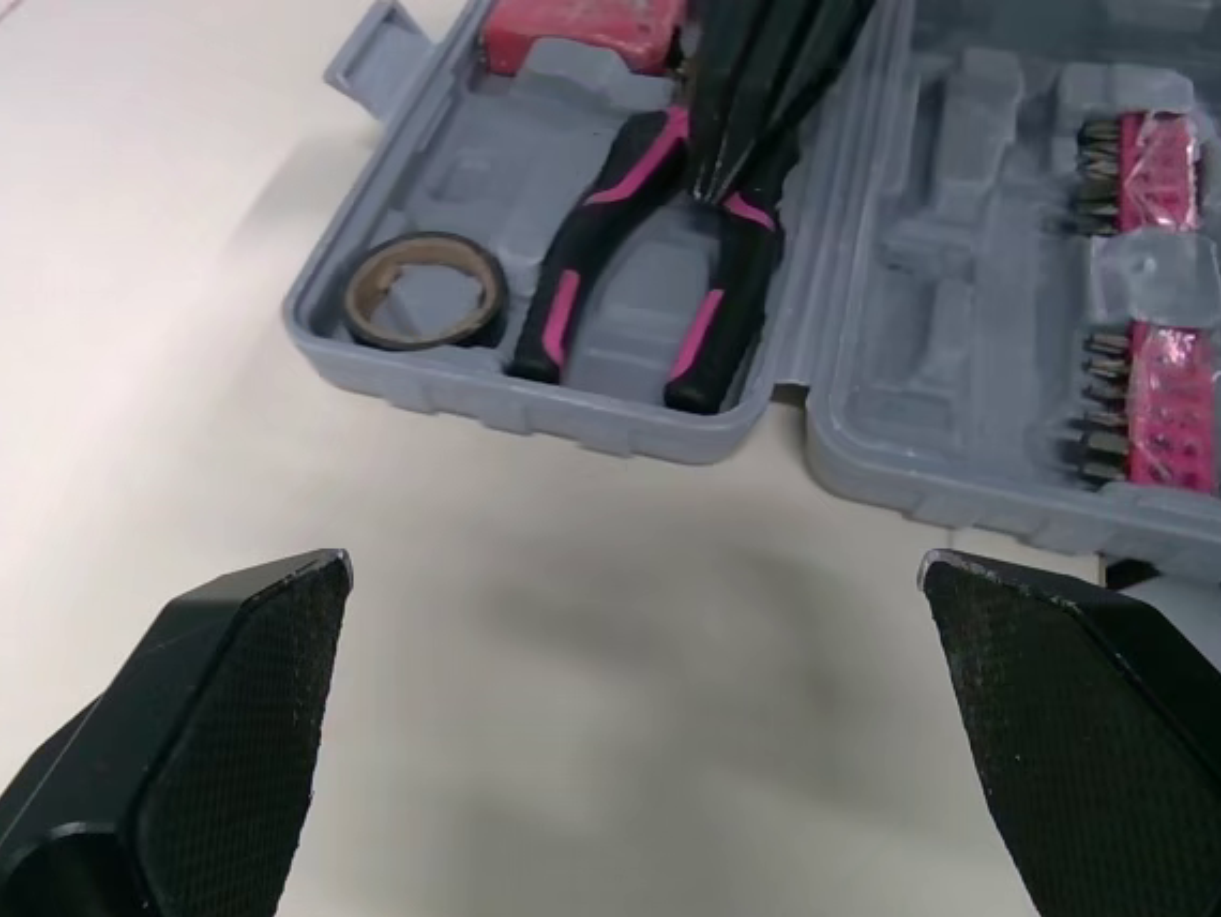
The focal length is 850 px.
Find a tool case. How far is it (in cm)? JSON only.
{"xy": [937, 301], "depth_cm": 21.2}
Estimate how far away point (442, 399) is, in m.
0.200
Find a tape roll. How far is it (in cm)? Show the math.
Pixel: (371, 279)
Endpoints: (345, 291), (506, 291)
Apparent span = 506 - 345 = 161 px
Real span ~ 4.1 cm
Distance = focal length * real span / apparent span = 850 * 4.1 / 161 = 21.6 cm
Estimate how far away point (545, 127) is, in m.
0.254
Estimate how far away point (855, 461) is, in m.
0.174
